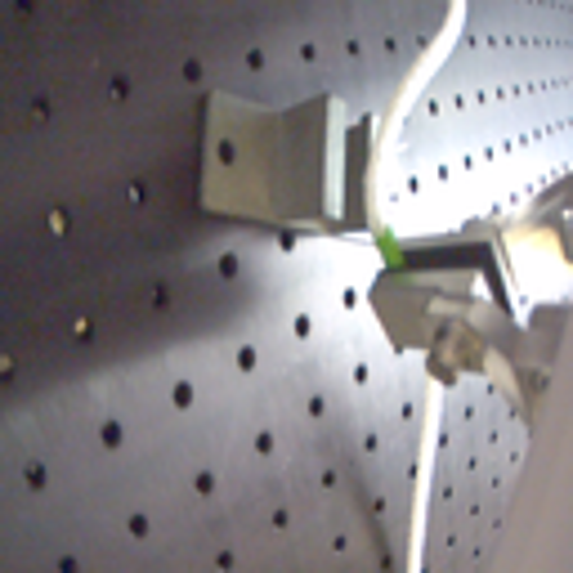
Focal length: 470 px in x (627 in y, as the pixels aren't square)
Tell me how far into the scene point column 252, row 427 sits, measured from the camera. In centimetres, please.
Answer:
15.9 centimeters
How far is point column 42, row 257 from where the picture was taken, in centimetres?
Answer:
11.7 centimeters
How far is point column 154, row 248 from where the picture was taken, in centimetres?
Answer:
13.7 centimeters
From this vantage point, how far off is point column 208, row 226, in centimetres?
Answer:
14.7 centimeters
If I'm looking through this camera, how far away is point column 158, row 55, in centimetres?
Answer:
13.5 centimeters
